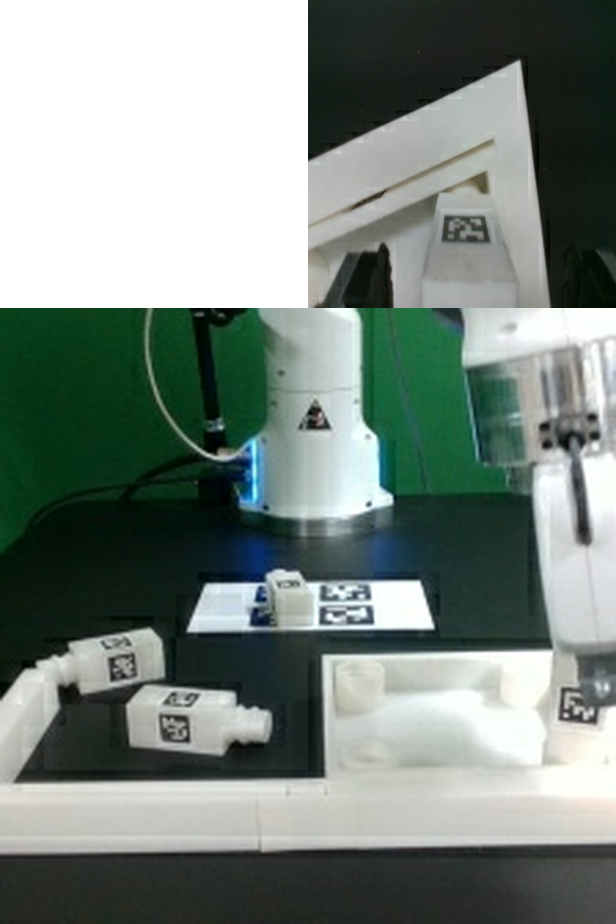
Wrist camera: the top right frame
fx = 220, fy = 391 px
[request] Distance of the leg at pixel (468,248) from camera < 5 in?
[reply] Yes.
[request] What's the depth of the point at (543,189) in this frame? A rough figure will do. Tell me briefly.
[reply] About 6 in.
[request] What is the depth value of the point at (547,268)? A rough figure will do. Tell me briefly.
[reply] Around 6 in.
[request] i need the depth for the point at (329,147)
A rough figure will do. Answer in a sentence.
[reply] The point at (329,147) sits about 6 in away.
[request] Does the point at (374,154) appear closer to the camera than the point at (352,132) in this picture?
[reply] Yes.
